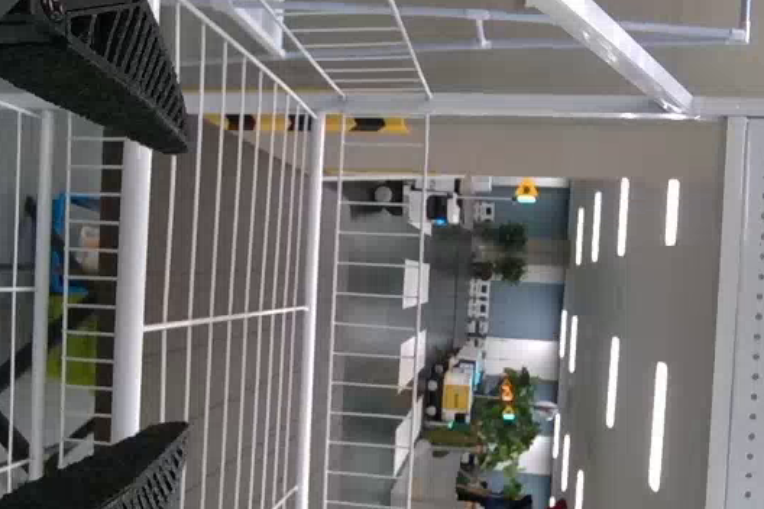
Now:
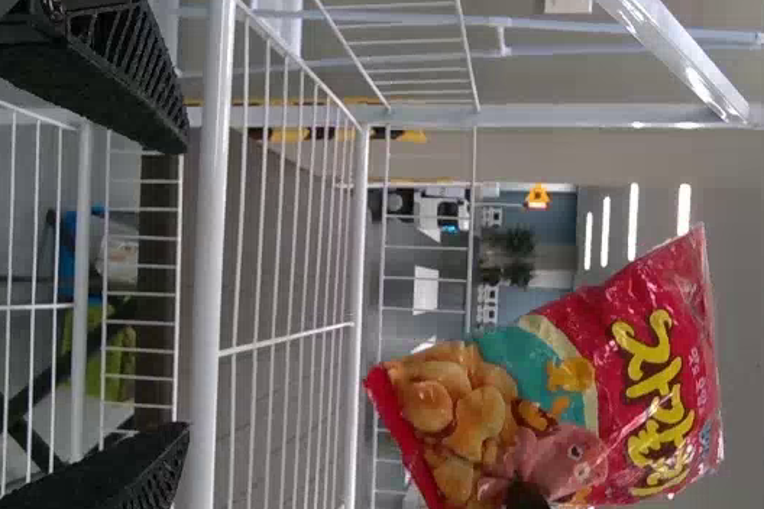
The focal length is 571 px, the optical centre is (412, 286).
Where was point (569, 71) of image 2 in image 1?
[549, 65]
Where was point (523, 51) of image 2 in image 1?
[501, 44]
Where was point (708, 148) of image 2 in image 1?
[687, 143]
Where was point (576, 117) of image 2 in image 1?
[525, 107]
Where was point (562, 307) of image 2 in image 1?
moved
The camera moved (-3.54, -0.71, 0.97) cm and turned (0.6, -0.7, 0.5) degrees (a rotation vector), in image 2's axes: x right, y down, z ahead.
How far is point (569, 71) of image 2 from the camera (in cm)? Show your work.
Match in image 1: (549, 65)
Lens distortion: small
With the camera's turn undone = (549, 65) rotated by (-0.6, 0.7, -0.5) degrees = (554, 70)
Disparity in x = 554 − 569 = -15 px
Pixels from centre = 554 − 412 = 142 px
Depth = (focal length × move right − pixels from centre × move ahead) ÷ disparity = (571 × (-3.54) − 142 × 0.97) ÷ (-15) = (-2021.34 − 137.74) ÷ (-15) = -2159.08 ÷ (-15) = 143.9 cm
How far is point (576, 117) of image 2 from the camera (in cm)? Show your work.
Match in image 1: (525, 107)
Lens distortion: small
With the camera's turn undone = (525, 107) rotated by (-0.6, 0.7, -0.5) degrees = (530, 112)
Disparity in x = 530 − 576 = -46 px
Pixels from centre = 530 − 412 = 118 px
Depth = (focal length × move right − pixels from centre × move ahead) ÷ disparity = (571 × (-3.54) − 118 × 0.97) ÷ (-46) = (-2021.34 − 114.46) ÷ (-46) = -2135.8 ÷ (-46) = 46.4 cm
